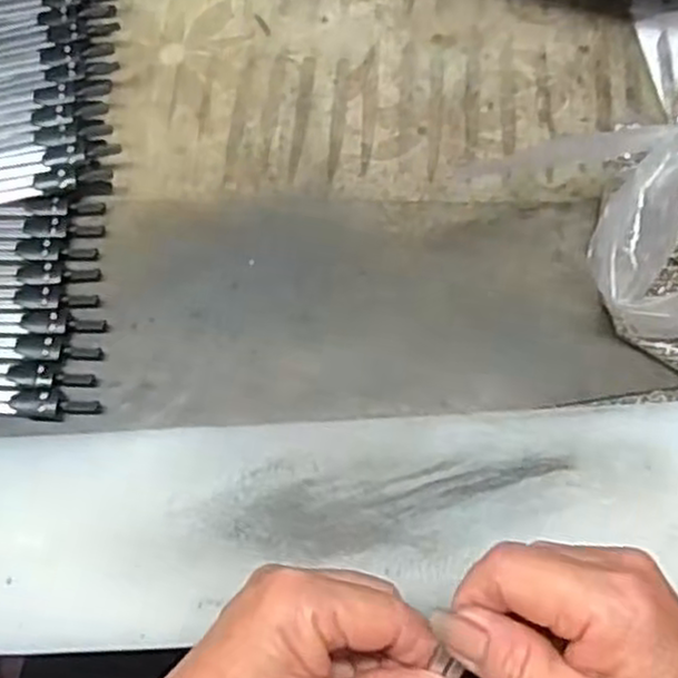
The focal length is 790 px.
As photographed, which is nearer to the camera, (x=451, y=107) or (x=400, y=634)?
(x=400, y=634)

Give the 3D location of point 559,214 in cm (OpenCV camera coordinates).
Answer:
(11.6, -6.6, 42.3)

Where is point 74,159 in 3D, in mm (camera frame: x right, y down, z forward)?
(-140, -95, 410)

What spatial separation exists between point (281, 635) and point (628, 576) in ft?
0.36

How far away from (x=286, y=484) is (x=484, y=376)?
4.30 inches

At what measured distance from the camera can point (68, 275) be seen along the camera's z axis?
399 mm

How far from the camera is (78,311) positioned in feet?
1.29

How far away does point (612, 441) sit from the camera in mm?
370

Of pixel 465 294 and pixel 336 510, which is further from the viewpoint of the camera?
pixel 465 294

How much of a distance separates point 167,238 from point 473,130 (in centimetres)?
17.9

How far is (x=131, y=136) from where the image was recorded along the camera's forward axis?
1.422 feet

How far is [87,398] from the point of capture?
380 millimetres

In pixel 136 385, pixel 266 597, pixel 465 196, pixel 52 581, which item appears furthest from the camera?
pixel 465 196

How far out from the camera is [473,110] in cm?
44.5

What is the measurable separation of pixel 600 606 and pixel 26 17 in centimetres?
42.0

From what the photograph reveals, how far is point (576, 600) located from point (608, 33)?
342 millimetres

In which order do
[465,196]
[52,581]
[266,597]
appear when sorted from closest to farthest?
[266,597] < [52,581] < [465,196]

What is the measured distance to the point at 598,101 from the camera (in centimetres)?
44.6

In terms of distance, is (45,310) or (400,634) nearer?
(400,634)

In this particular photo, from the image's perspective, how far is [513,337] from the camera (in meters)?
0.40

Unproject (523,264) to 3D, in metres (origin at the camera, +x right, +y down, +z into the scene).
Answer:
(0.095, -0.039, 0.412)

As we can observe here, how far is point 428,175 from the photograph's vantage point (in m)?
0.43

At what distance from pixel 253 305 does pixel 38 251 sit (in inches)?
4.53
